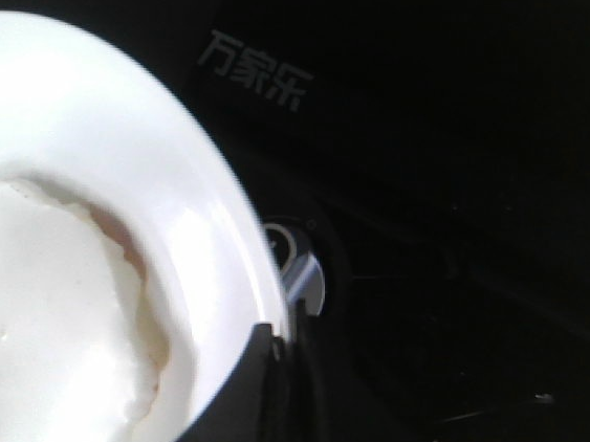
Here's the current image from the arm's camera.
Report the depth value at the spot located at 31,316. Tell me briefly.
Roughly 13.1 centimeters.
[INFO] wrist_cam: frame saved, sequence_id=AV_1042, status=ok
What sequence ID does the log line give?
The sequence ID in the log line is AV_1042.
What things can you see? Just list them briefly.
White dish with pale contents, black surface, metallic knob, dark gripper tips, Chinese lettering.
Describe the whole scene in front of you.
A white round dish holding something pale fills the left side of the view, with dark gripper tips at its rim. Behind it is a glossy black surface with grey Chinese lettering and a shiny metallic knob. The right side of the view is mostly dark.
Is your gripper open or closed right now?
It looks closed.
